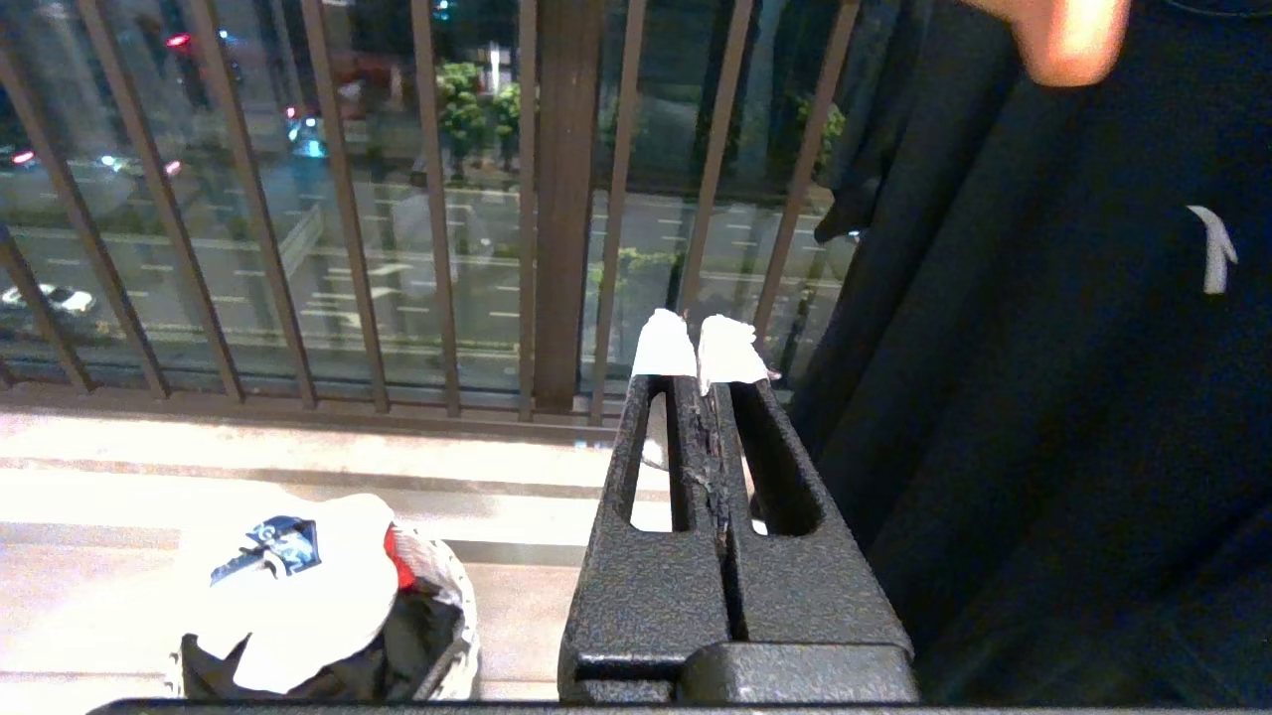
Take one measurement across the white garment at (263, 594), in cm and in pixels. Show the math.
Real size ≈ 24.8 cm
Opposite edges: (191, 597), (397, 589)
Size in pixels = sqrt((397 - 191)^2 + (597 - 589)^2) = 206 px
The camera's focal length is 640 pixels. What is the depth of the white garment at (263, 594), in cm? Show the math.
Distance from the camera = focal length * real size / size in pixels = 640 * 24.8 / 206 = 77.0 cm
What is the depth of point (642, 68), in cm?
80.7
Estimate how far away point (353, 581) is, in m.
0.778
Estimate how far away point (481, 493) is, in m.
1.205
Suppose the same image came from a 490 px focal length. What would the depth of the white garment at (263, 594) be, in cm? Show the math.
Distance from the camera = focal length * real size / size in pixels = 490 * 24.8 / 206 = 59.0 cm
